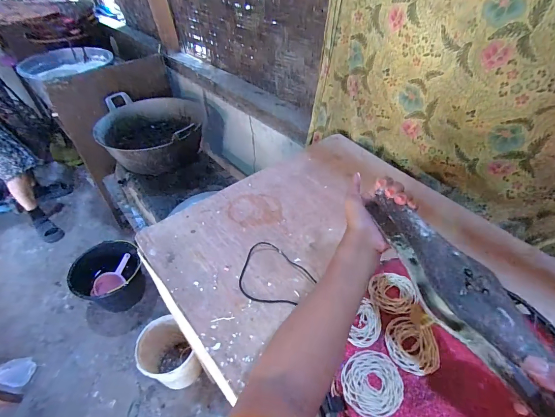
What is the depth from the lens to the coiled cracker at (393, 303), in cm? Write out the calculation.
Edges: (368, 293), (416, 293)
True size parallel to the image plane ≈ 7.7 cm
Size in the image = 416 - 368 = 48 px
Focal length ≈ 300 px
Distance from the camera = focal length * true size / size in the image = 300 * 7.7 / 48 = 48.1 cm
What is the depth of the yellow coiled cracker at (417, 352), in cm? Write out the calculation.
Edges: (408, 317), (408, 372)
True size parallel to the image plane ≈ 7.9 cm
Size in the image = 372 - 317 = 55 px
Distance from the camera = focal length * true size / size in the image = 300 * 7.9 / 55 = 43.1 cm
